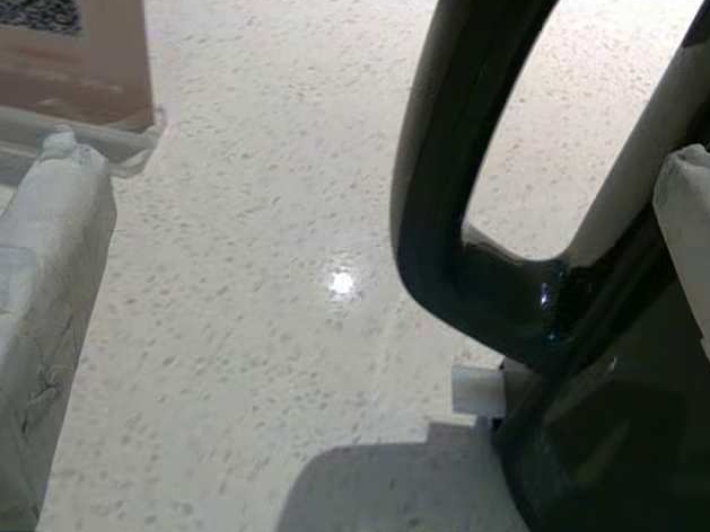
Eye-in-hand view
- nearer the camera, point (434, 99) or point (583, 331): Point (434, 99).
- estimated depth of point (534, 378): 222 mm.
- 3D distance between point (180, 458) and point (114, 399): 33 mm.
- which nearer point (414, 196) vs point (180, 458): Point (414, 196).
- closest between point (114, 399) and point (418, 233): Point (418, 233).
- estimated 3D distance, point (534, 378) to point (418, 233): 71 mm.
